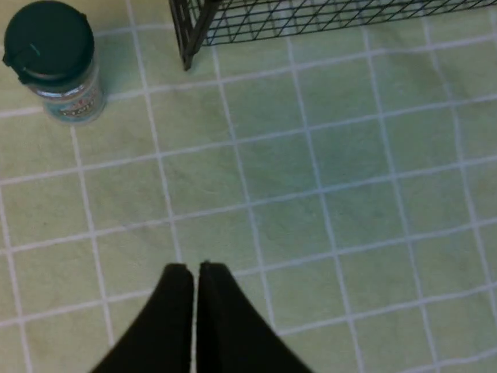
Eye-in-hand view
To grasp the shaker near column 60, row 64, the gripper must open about 3.4 centimeters.
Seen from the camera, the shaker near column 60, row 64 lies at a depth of 21.1 centimeters.
